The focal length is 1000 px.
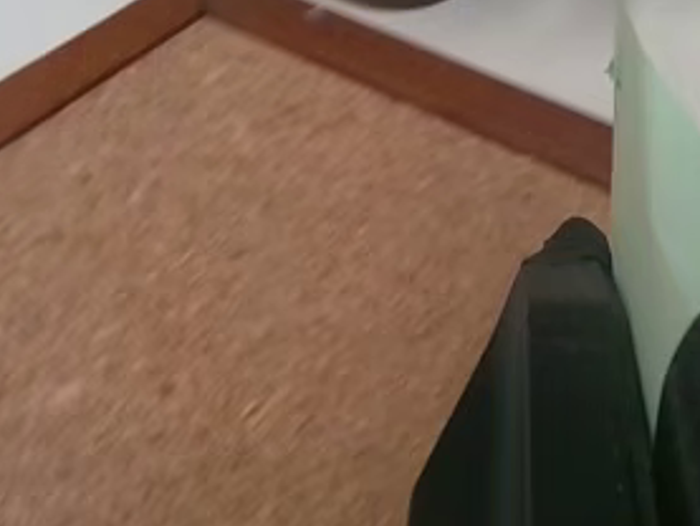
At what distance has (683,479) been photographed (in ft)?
0.20

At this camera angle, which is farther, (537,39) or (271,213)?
(537,39)

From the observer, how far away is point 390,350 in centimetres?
18.1

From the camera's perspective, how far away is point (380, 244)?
199 millimetres

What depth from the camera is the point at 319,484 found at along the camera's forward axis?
164 millimetres

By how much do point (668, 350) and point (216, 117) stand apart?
17.6cm

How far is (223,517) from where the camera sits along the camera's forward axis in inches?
6.40

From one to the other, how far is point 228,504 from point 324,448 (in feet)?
0.06

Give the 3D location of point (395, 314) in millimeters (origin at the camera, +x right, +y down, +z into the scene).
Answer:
(9, 9, 186)

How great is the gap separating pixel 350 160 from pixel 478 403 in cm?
15.1

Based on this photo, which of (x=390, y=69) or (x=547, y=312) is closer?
(x=547, y=312)

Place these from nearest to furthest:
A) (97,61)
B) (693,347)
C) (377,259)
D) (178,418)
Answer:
1. (693,347)
2. (178,418)
3. (377,259)
4. (97,61)

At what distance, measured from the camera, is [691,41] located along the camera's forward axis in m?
0.25

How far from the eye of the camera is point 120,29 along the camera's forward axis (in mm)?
255

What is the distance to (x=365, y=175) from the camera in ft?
0.70

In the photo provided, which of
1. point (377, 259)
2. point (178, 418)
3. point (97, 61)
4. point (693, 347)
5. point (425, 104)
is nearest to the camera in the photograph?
point (693, 347)

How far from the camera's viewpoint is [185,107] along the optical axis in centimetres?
23.5

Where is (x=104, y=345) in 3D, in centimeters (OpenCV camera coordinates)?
(-4.3, 1.4, 18.9)

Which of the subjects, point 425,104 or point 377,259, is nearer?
point 377,259

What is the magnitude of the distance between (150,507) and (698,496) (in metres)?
0.12

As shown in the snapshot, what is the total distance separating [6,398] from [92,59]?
0.10 metres

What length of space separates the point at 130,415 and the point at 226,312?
1.00 inches

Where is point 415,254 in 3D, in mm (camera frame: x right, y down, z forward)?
(13, -2, 196)
